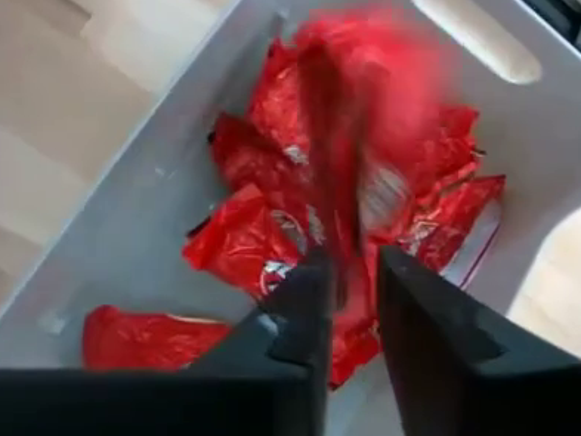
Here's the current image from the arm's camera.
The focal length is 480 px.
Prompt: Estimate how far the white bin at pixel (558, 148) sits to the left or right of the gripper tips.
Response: right 8.2 cm

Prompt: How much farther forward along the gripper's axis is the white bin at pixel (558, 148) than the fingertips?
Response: 8.5 cm

